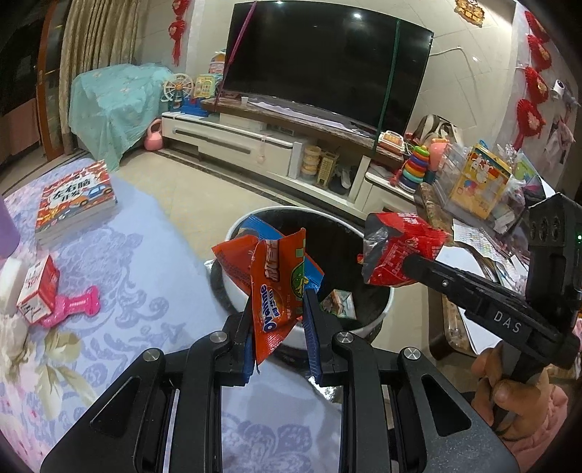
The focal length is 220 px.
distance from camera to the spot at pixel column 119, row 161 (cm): 130.1
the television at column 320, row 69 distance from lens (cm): 95.5
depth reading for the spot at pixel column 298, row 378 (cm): 17.7
